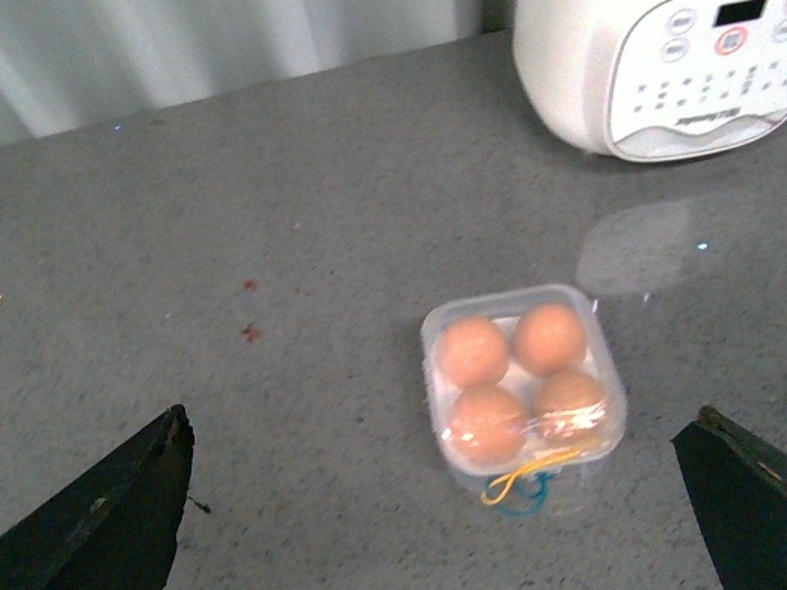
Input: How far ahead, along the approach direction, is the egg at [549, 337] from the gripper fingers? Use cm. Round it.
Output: 21 cm.
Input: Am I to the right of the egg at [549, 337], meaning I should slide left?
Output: Nope.
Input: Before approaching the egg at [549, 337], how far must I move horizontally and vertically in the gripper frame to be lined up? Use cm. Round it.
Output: 9 cm right, 12 cm down.
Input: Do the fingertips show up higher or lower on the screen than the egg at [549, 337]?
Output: Lower.
